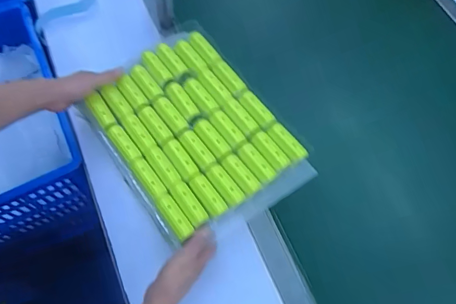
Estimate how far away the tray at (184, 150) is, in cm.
65.5
